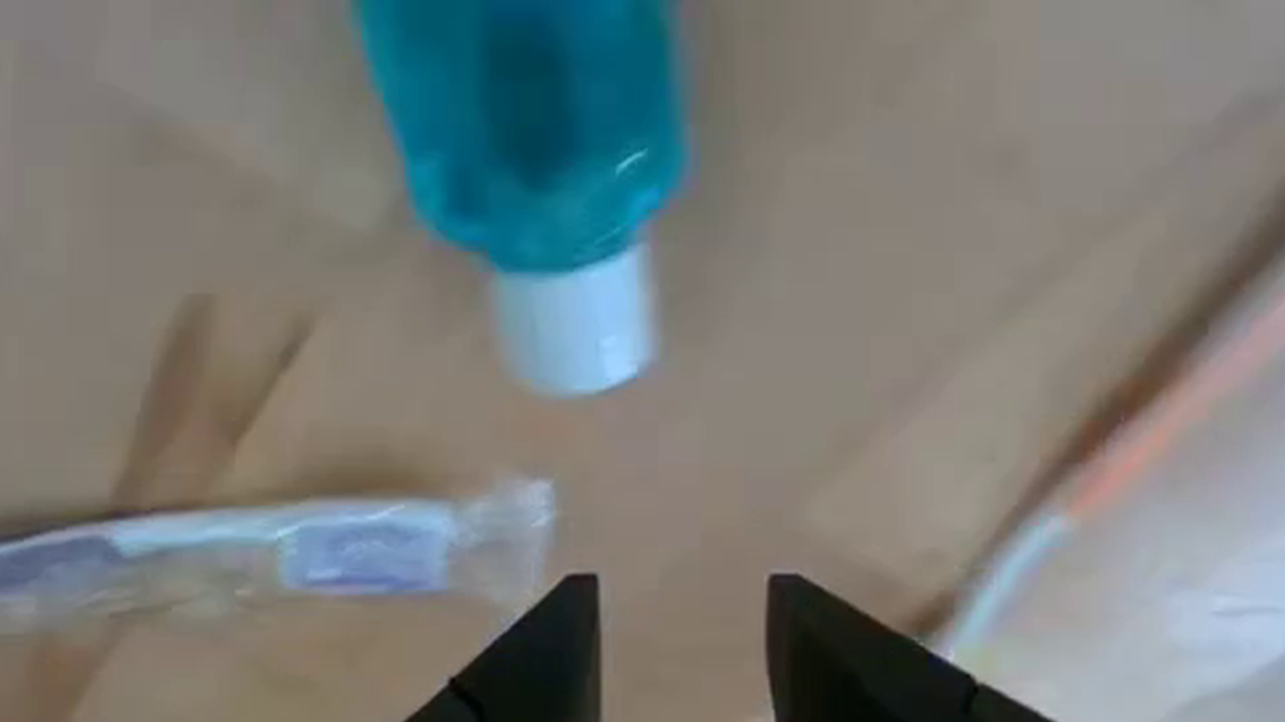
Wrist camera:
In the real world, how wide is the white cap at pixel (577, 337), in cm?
Something like 2.3cm.
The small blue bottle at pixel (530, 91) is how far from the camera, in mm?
108mm, roughly.
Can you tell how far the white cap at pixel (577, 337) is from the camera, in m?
Its depth is about 0.125m.
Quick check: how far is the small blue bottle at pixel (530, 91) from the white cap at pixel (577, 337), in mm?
The distance is about 34mm.
